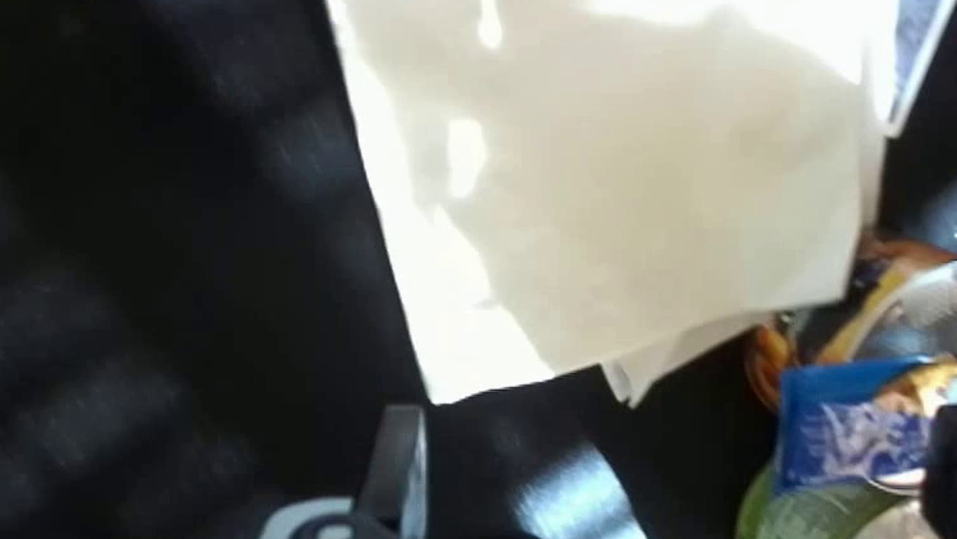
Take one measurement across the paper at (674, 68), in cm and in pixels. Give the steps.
True span ≈ 18.1 cm
Opposite edges: (358, 142), (873, 23)
Span in pixels = √((873 − 358)² + (142 − 23)²) = 529 px
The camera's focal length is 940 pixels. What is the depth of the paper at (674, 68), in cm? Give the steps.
Distance = focal length × true span ÷ span in pixels = 940 × 18.1 ÷ 529 = 32.2 cm
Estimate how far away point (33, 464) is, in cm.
31.1
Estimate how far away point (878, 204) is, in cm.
36.0
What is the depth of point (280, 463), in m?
0.330
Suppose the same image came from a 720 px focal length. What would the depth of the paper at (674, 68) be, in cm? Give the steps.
Distance = focal length × true span ÷ span in pixels = 720 × 18.1 ÷ 529 = 24.6 cm
